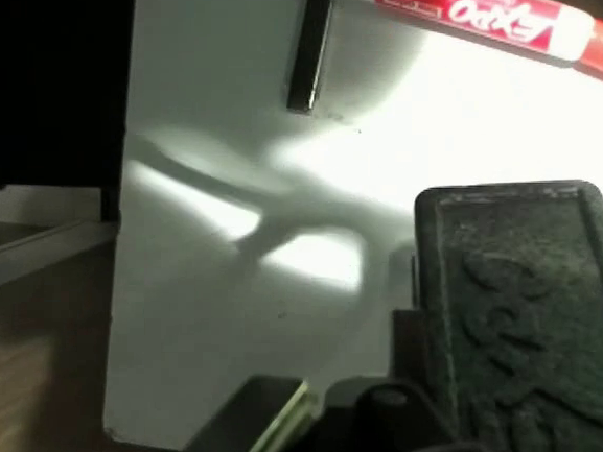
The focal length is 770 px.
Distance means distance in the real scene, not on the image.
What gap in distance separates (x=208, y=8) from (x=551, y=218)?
195 millimetres

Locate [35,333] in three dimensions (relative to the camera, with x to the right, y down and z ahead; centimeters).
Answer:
(-29.5, 12.2, 90.4)

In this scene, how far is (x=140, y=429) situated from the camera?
0.31 metres

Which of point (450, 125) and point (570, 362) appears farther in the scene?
point (450, 125)

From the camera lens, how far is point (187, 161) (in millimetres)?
318

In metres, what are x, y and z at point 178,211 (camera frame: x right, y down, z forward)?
(-0.048, -0.005, 0.317)

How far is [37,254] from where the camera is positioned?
4.152 feet

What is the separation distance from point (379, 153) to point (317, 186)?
27 millimetres

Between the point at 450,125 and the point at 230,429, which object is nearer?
the point at 230,429

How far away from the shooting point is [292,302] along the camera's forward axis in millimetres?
298

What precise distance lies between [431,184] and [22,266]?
1.01 m

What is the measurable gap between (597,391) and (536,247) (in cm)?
4.0

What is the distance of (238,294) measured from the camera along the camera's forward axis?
30.5cm

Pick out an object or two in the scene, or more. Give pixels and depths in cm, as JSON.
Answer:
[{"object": "red marker", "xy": [465, 5], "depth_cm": 28.0}, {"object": "thin dark bar", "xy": [310, 38], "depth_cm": 30.6}, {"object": "white tabletop", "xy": [204, 339], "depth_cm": 30.6}, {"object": "board eraser", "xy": [531, 286], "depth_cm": 15.9}]

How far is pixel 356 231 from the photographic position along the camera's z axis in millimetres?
294

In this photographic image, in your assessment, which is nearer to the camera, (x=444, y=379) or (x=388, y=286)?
(x=444, y=379)

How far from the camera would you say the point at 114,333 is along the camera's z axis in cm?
31.8

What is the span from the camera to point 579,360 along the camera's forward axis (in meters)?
0.14
